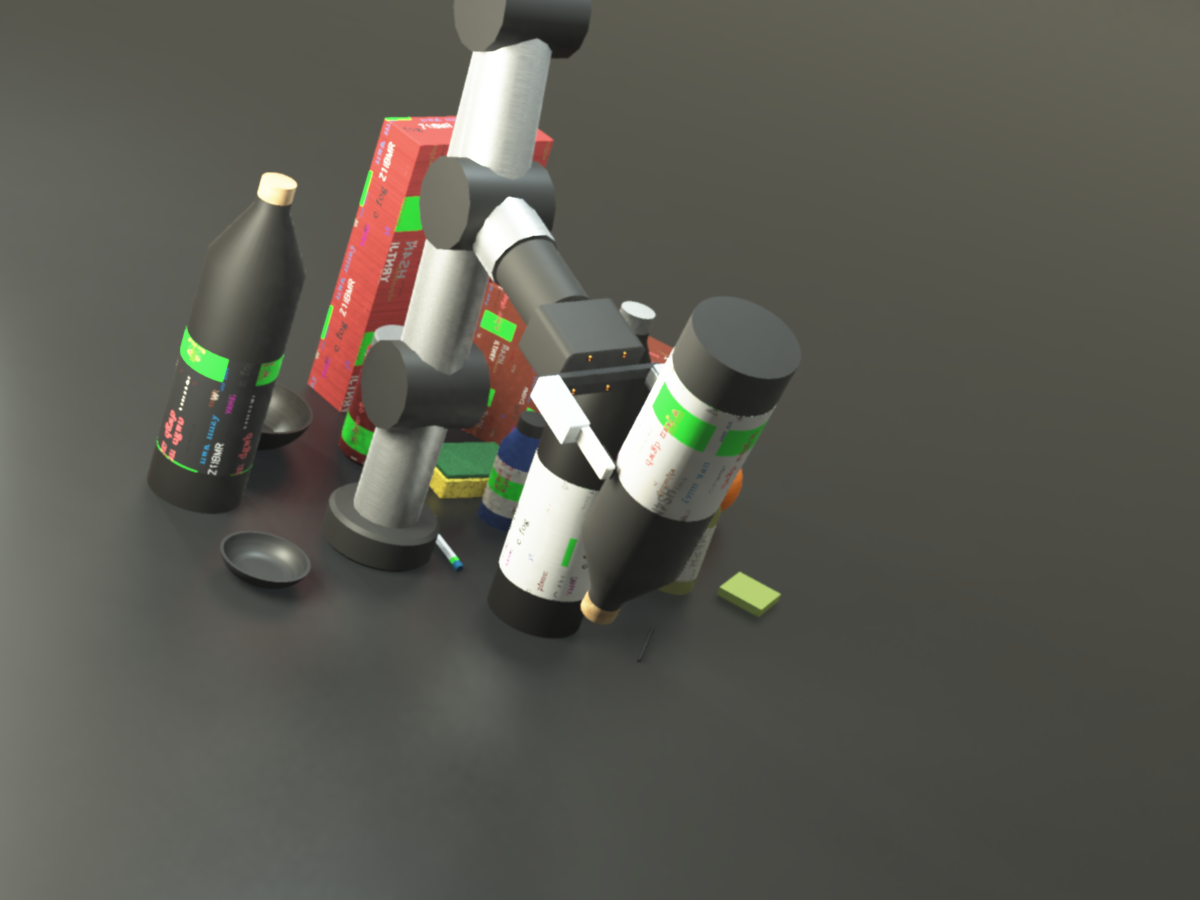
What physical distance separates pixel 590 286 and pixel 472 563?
0.719 metres

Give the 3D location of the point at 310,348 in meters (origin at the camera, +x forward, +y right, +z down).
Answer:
(2.789, -0.296, -0.104)

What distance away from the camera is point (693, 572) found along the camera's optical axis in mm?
2566

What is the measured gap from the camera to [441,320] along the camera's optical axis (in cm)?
235.6

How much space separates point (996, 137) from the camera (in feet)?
13.551

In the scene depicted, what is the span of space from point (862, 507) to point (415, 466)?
2.051 ft

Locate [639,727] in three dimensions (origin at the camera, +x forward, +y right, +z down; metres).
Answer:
(2.344, 0.034, 0.239)

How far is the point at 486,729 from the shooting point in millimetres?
2268

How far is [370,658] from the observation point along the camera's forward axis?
2.309 m

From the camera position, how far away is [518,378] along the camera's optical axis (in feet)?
8.814

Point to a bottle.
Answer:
(230, 356)

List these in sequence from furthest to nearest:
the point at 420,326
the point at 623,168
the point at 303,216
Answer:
the point at 623,168 → the point at 303,216 → the point at 420,326

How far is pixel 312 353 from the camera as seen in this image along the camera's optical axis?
2.781 meters

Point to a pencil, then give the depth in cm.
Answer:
[449,554], 249.1 cm

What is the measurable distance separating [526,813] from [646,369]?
0.369m

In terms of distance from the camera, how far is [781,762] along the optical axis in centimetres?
236.5

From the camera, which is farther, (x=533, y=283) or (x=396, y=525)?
(x=396, y=525)

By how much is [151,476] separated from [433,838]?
51.2 cm

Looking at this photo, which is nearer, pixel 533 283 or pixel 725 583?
pixel 533 283
